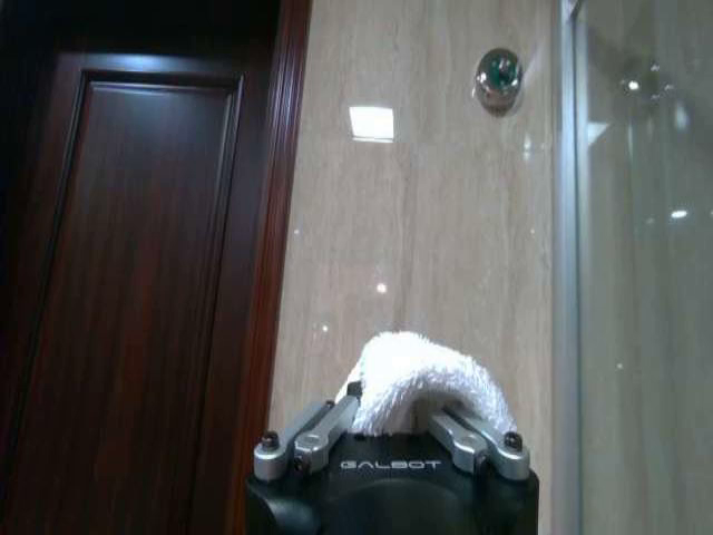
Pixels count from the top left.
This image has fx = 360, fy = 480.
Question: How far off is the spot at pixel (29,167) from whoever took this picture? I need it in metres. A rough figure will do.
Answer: 0.90 metres

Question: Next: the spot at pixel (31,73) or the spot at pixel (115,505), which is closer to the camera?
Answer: the spot at pixel (115,505)

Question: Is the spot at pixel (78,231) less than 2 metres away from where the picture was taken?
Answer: yes

